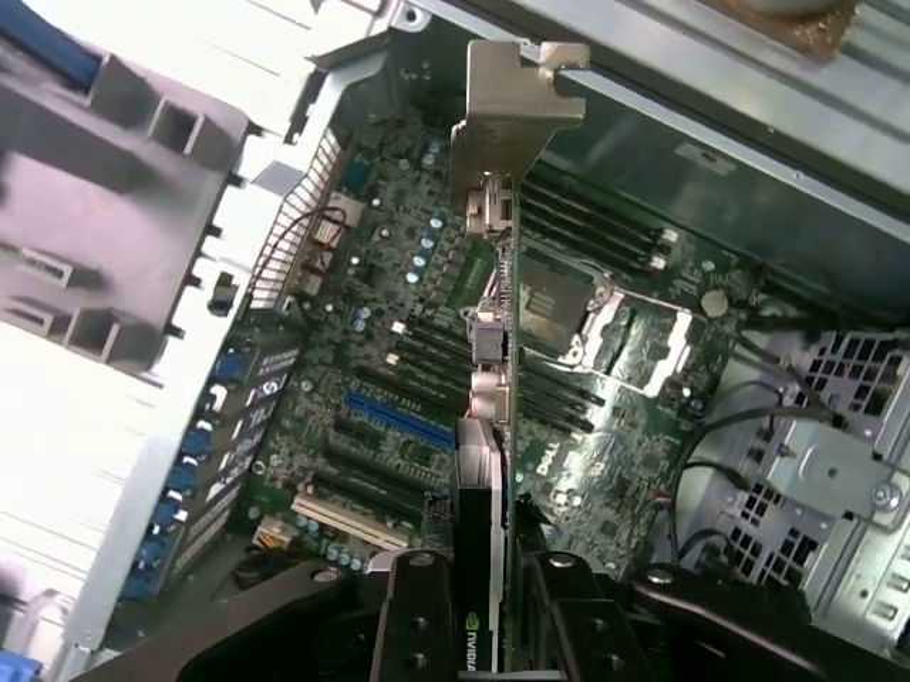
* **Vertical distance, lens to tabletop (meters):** 0.417
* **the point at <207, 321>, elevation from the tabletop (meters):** 0.169
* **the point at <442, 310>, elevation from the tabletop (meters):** 0.019
